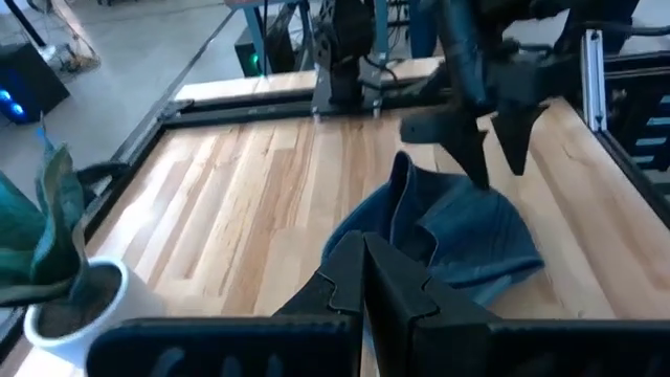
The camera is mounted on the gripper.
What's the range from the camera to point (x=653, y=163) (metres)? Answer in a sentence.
Its depth is about 0.623 metres.
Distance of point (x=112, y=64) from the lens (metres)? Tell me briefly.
3.642 metres from the camera.
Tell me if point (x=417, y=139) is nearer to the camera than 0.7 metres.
Yes.
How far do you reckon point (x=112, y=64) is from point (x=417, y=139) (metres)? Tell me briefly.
4.364 metres or so.
